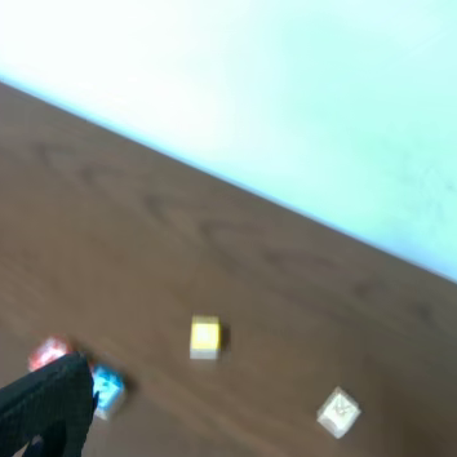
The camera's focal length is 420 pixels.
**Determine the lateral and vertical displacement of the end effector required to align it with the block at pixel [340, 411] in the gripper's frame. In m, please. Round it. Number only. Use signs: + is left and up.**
(-0.05, -0.29)

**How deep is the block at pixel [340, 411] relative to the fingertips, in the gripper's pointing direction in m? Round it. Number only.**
0.25

